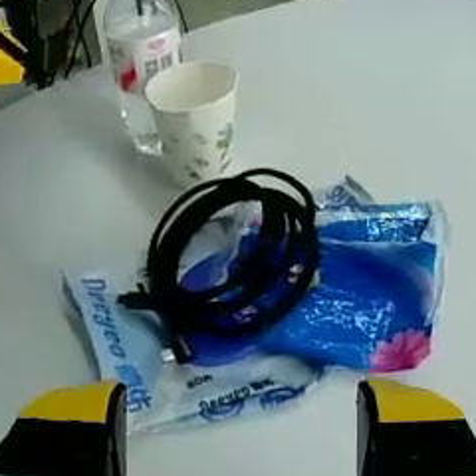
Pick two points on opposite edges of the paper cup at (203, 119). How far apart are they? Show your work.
Physical span ≈ 5.4 cm
Endpoints: (158, 132), (232, 111)
Span in the image = √((232 - 158)² + (132 - 111)²) = 77 px
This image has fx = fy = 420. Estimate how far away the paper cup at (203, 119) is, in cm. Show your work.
Distance from the camera = focal length × physical span / span in the image = 420 × 5.4 / 77 = 29.5 cm
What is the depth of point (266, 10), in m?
0.651
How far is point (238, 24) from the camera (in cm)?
60.3
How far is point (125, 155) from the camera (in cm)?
37.2
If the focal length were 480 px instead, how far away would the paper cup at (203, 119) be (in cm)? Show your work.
Distance from the camera = focal length × physical span / span in the image = 480 × 5.4 / 77 = 33.7 cm
